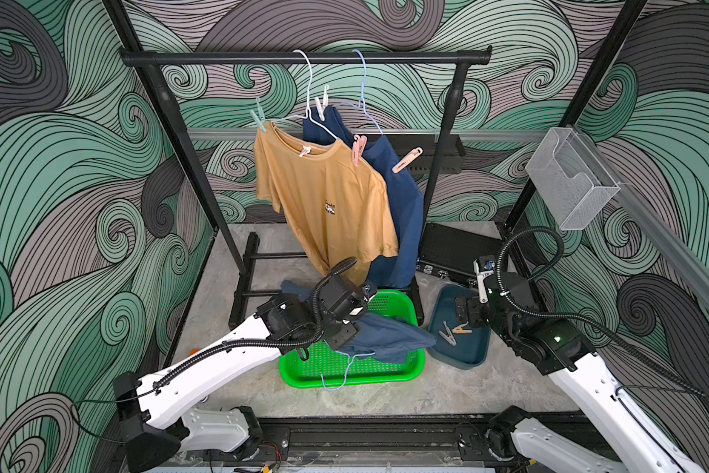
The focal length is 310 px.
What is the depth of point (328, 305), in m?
0.501
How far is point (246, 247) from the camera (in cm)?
114.2
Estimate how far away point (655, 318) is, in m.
0.690
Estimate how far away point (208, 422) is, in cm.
51.8
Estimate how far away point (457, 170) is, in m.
0.932
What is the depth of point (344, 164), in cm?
65.4
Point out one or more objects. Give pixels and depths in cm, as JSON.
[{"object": "white grey clothespin", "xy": [448, 335], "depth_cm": 91.9}, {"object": "pink white clothespin", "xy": [408, 159], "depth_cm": 58.3}, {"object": "black base rail", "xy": [324, 441], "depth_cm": 76.2}, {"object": "dark navy t-shirt", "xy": [379, 152], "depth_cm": 64.0}, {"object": "black clothes rack", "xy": [242, 293], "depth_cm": 98.8}]
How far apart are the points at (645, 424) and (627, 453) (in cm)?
4.5
